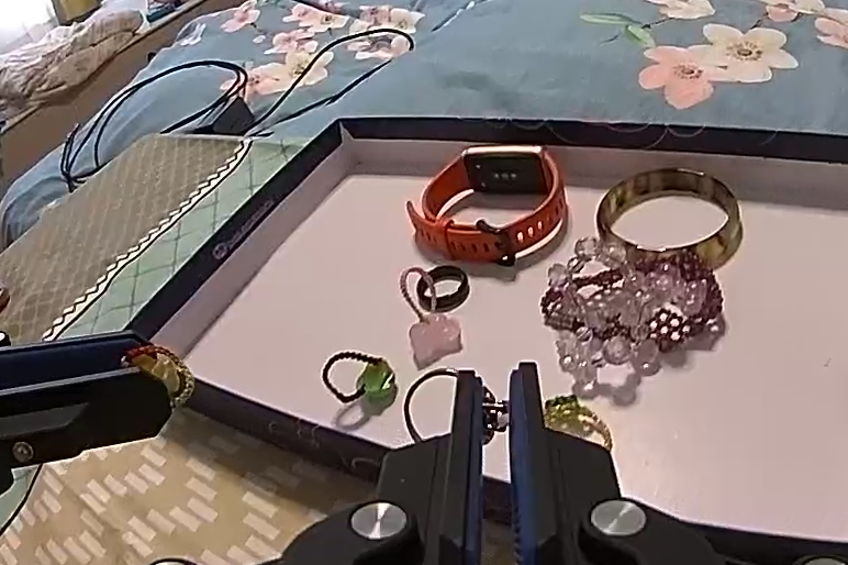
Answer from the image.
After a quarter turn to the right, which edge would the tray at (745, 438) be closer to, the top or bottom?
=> bottom
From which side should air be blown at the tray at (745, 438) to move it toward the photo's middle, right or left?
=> right
